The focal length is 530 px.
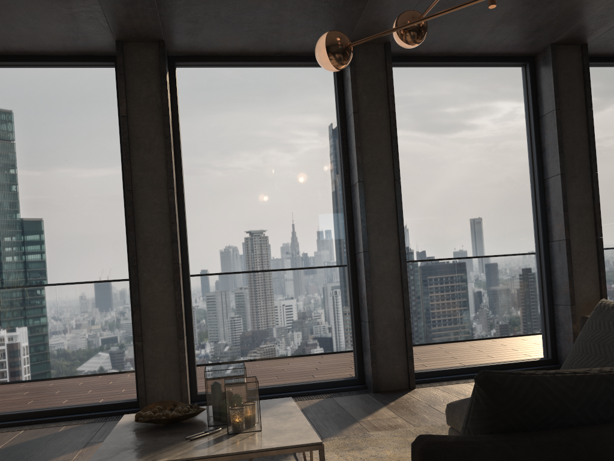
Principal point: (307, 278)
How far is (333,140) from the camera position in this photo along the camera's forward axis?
4.81 m

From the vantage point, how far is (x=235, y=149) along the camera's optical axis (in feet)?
15.3

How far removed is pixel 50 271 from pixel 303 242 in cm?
214

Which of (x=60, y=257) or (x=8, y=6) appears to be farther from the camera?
(x=60, y=257)

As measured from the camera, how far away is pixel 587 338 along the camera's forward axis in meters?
2.40

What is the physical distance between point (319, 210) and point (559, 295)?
2396mm

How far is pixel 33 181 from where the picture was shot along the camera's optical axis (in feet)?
14.4

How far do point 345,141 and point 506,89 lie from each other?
172cm

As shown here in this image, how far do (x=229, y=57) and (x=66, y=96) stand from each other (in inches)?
55.8

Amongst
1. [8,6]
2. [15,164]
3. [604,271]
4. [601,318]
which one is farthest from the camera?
[604,271]

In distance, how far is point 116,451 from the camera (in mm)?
2197

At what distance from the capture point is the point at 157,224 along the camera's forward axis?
14.0 ft

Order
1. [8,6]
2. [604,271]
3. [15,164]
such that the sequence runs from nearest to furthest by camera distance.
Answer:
[8,6], [15,164], [604,271]

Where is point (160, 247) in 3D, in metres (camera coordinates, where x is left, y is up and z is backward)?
(1.18, 0.26, -4.27)

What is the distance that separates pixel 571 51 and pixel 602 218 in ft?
5.31

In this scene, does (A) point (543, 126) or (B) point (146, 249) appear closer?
(B) point (146, 249)

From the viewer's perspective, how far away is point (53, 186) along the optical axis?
440 centimetres

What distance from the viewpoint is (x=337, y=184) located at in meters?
4.80

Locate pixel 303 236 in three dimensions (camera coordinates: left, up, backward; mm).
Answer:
(30, 383, -4738)

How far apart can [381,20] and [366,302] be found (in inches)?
89.5

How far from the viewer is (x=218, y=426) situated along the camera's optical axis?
2484 millimetres

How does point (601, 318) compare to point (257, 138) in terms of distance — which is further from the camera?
point (257, 138)

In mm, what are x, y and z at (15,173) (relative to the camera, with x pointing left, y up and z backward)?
(2395, 871, -4356)
